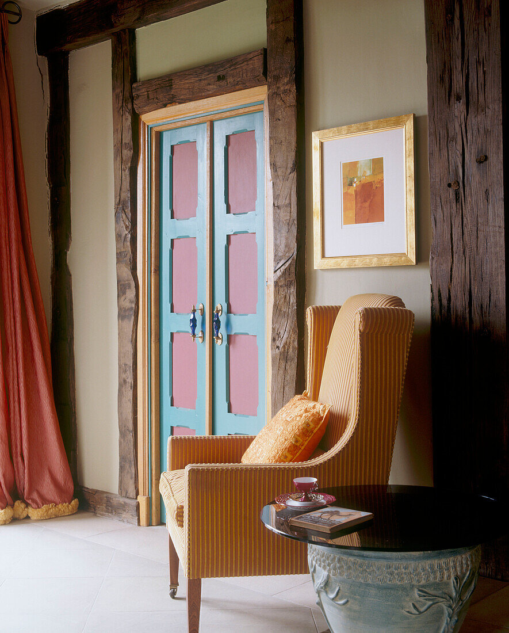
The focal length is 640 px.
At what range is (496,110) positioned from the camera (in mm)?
2301

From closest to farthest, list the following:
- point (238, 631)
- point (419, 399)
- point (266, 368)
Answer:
point (238, 631) < point (419, 399) < point (266, 368)

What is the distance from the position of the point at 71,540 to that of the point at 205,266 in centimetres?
151

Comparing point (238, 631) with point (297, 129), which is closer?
point (238, 631)

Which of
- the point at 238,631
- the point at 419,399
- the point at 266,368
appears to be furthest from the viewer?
the point at 266,368

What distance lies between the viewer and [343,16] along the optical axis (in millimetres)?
2723

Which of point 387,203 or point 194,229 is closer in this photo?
point 387,203

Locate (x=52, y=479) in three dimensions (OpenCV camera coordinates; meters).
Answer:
(-1.13, 0.91, 3.58)

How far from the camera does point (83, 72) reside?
3717mm

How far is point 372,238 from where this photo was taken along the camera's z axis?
2.64m

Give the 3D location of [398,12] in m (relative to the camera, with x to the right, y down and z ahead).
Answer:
(0.58, -1.22, 2.57)

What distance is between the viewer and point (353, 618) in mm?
1580

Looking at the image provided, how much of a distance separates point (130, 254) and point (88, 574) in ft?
5.32

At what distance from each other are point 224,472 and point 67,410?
2.15 metres

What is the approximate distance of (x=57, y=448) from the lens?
360cm

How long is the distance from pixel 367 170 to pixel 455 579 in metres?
1.67

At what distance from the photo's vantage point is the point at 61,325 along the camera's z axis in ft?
12.4

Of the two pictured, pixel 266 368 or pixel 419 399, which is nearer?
pixel 419 399

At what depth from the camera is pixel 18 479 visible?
354cm

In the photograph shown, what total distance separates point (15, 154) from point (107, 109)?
1.87 feet

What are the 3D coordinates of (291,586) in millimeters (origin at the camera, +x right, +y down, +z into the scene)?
(149, 1072, 2537)

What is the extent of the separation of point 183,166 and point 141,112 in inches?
15.0

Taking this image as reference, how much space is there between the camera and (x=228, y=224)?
10.4ft
